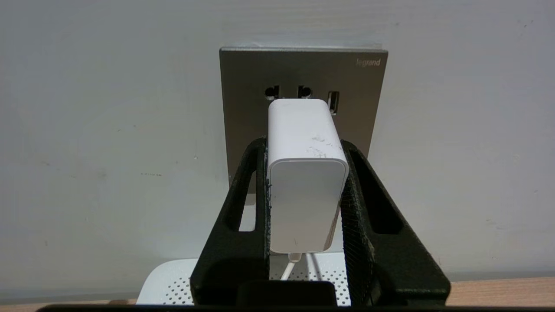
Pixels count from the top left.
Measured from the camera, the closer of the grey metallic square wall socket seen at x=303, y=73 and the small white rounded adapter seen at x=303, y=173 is the small white rounded adapter.
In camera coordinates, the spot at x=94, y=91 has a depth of 157 millimeters.
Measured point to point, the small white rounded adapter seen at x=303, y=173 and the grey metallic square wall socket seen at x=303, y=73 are 69 millimeters apart.
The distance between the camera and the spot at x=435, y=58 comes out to 159 millimeters.
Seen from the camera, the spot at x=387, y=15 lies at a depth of 147 millimeters.
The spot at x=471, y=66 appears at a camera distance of 163 millimeters.
